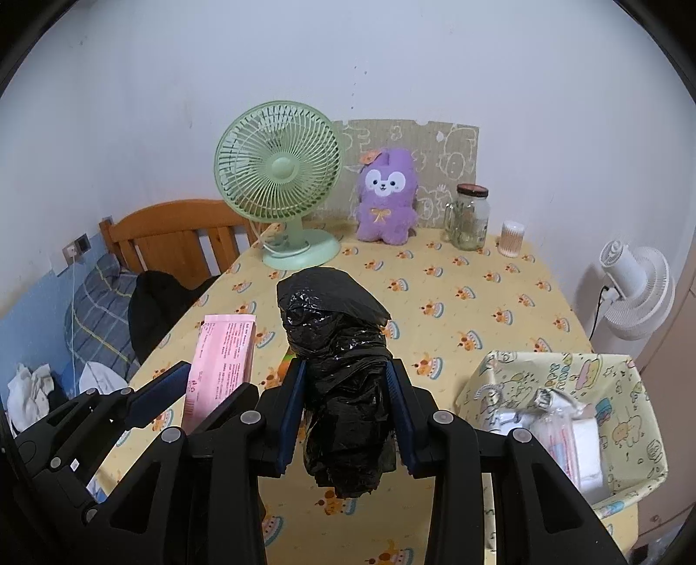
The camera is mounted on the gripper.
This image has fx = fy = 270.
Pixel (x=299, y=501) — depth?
0.195 meters
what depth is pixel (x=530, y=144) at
0.463 meters
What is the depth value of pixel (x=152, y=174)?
0.706 meters
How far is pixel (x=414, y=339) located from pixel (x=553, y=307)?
0.284 meters
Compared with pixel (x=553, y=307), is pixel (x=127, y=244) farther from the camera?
yes
